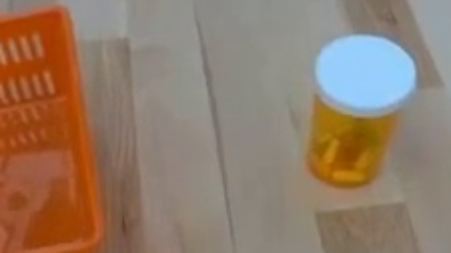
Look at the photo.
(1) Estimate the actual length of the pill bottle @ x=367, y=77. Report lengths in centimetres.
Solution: 7.3 centimetres.
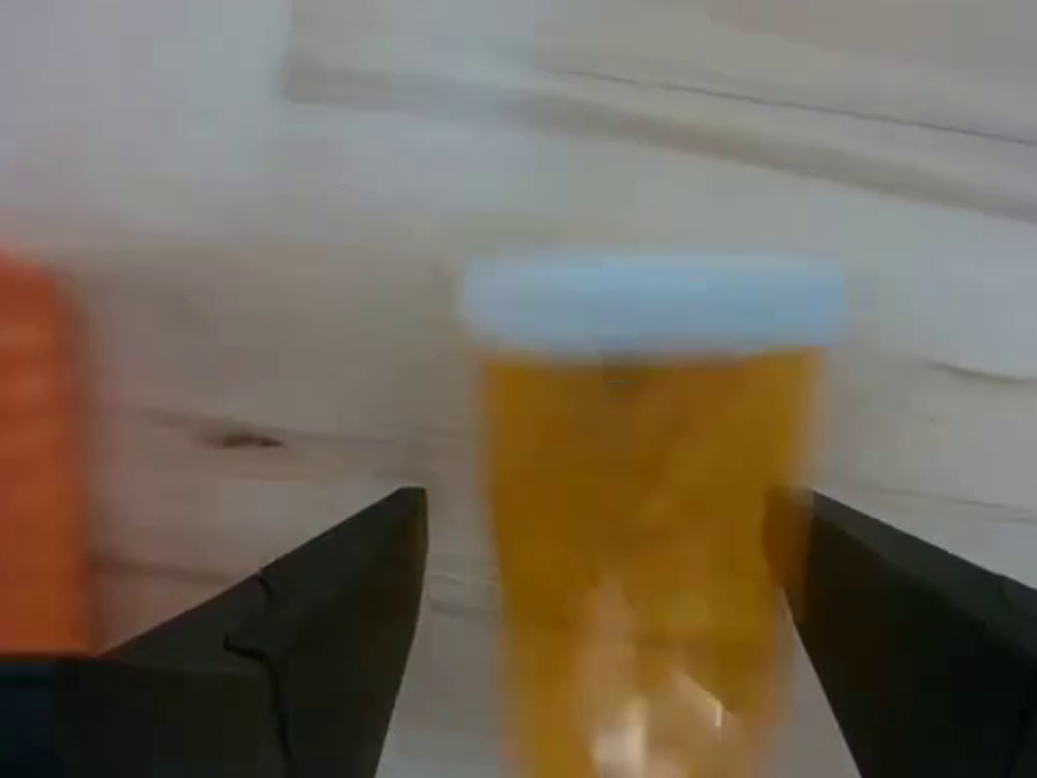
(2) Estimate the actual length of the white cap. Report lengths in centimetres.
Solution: 5.9 centimetres.
